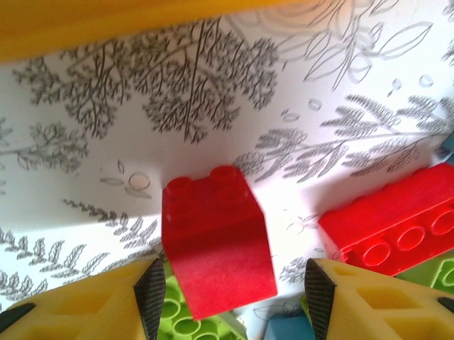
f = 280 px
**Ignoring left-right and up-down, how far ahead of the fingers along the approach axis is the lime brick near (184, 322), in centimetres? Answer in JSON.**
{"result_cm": 1.5}

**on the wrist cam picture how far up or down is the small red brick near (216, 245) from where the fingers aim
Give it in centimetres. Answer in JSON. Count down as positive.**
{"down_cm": -1.7}

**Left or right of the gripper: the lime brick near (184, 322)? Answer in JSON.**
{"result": "left"}

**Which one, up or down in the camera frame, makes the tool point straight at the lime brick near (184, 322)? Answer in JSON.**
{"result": "down"}

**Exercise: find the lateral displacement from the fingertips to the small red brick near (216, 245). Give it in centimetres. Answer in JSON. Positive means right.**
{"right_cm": -0.6}

